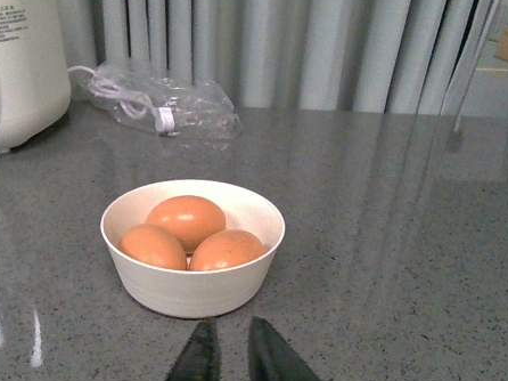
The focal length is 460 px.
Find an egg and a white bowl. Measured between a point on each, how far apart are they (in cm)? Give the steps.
Egg: at (227, 249), depth ≈ 27.1 cm
White bowl: at (187, 294), depth ≈ 26.2 cm
Difference across the image ≈ 3.5 cm
Depth difference = 27.1 − 26.2 = 0.9 cm
Total distance = √(difference across the image² + depth difference²) = √(3.5² + 0.9²) = 3.6 cm
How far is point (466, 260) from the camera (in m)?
0.34
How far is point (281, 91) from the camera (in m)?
0.72
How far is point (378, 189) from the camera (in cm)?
45.4
